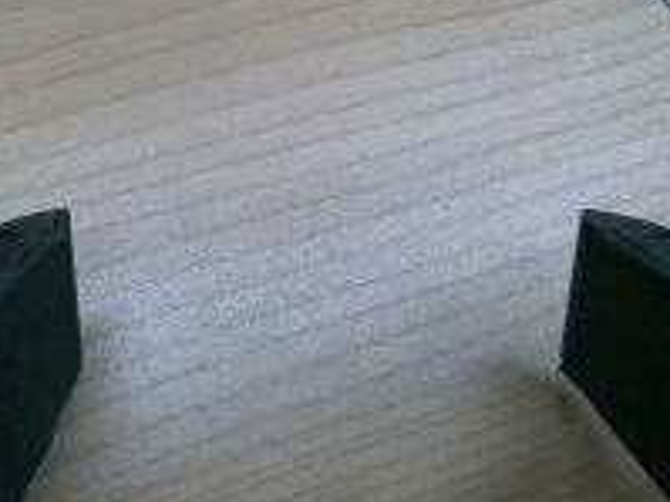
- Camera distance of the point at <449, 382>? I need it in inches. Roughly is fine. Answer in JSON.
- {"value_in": 4}
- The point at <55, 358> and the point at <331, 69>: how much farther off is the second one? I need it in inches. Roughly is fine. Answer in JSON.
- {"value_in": 2}
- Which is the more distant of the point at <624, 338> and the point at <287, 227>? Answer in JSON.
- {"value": "point at <287, 227>"}
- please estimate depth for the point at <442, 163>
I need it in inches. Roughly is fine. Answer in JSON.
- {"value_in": 5}
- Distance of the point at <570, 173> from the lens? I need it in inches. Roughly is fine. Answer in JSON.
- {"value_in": 5}
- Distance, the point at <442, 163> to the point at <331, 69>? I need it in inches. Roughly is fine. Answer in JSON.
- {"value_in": 1}
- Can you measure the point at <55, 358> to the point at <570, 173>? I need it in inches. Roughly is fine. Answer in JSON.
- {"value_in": 4}
